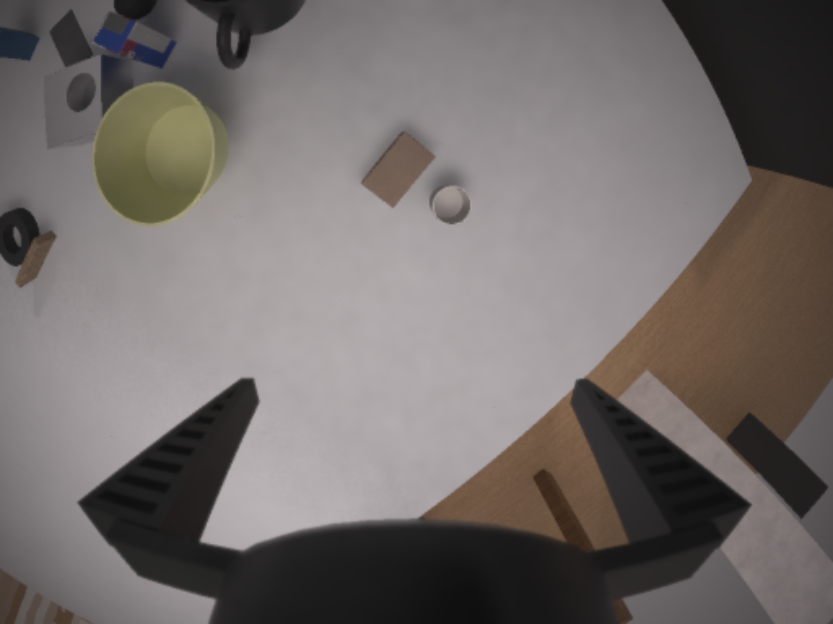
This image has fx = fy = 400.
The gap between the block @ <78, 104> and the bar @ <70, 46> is 1.1 cm.
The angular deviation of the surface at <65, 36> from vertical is 90°.
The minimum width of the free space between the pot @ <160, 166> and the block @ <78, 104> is 0.6 cm.
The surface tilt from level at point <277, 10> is 88°.
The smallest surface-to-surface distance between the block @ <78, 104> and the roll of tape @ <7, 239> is 10.0 cm.
